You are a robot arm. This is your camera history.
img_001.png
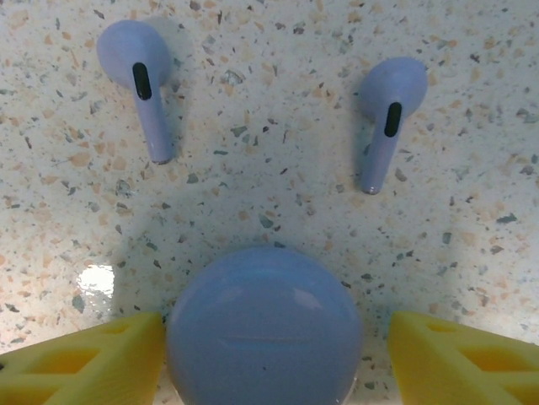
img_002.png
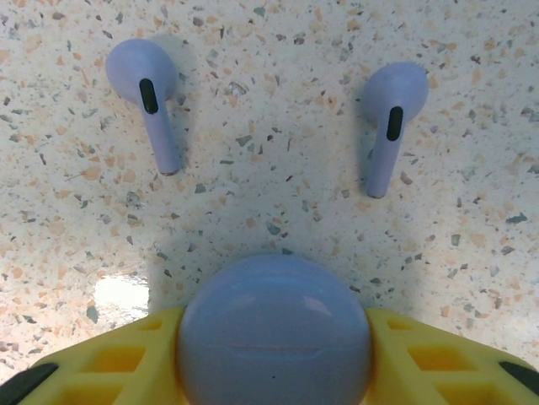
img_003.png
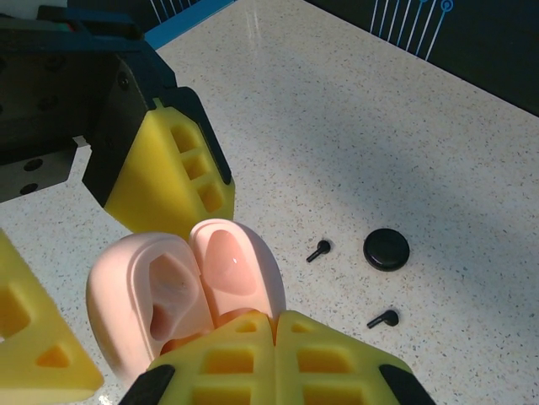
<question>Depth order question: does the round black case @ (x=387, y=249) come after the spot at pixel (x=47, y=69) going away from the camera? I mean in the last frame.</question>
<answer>Yep.</answer>
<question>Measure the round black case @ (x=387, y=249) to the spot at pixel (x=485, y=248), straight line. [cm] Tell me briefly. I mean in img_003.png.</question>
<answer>Estimated: 11.5 cm.</answer>
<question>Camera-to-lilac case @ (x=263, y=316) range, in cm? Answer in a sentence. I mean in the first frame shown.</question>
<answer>It's roughly 7.7 cm from the lens.</answer>
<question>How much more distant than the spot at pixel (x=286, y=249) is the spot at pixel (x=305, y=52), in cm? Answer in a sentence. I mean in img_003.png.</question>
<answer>The spot at pixel (x=305, y=52) sits 16.6 cm further back.</answer>
